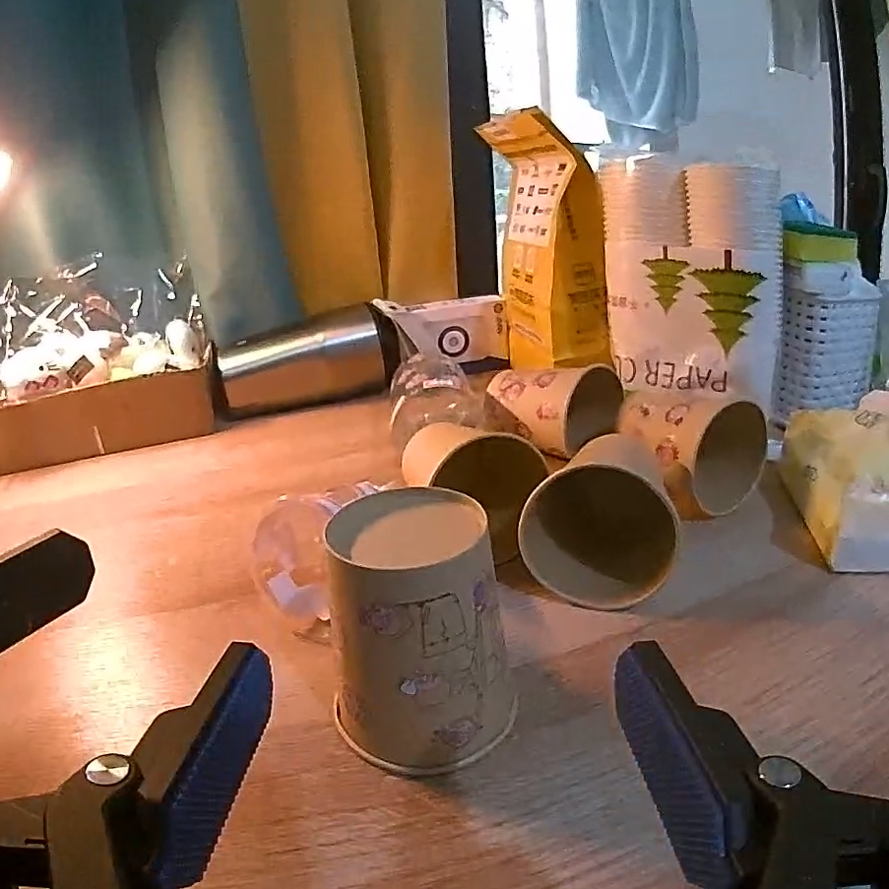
0.1 m wide hole, the inverted paper cup at (418,642) pass or not
(Y/N)
Answer:
Y
What would the inverted paper cup at (418,642) measure tip to tip?
Answer:
0.105 m
need distance the wooden table at (551,878) to the inverted paper cup at (418,642)
Answer:
0.088 m
Find the distance between the wooden table at (551,878) and the camera.
Answer:
0.158 m
